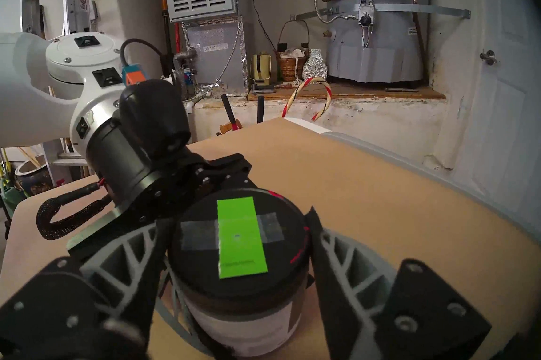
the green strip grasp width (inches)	0.8
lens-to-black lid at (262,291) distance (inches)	3.3
